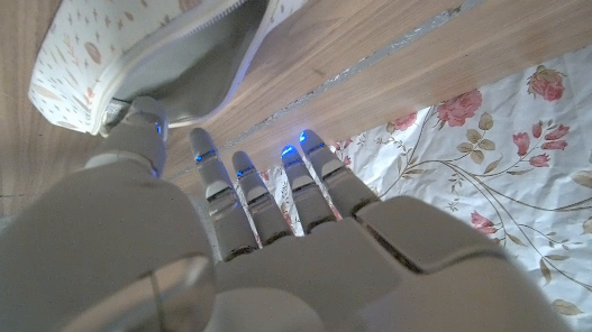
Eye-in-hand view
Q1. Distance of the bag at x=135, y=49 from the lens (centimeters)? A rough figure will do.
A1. Around 13 cm.

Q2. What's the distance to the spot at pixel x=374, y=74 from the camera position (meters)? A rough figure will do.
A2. It's about 0.29 m away.

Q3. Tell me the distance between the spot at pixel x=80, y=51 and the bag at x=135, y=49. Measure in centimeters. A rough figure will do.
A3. The distance is about 3 cm.

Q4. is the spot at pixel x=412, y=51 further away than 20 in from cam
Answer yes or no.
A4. No

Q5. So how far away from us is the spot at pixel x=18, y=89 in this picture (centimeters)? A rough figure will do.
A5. Close to 17 cm.

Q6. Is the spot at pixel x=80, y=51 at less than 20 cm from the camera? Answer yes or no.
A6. Yes

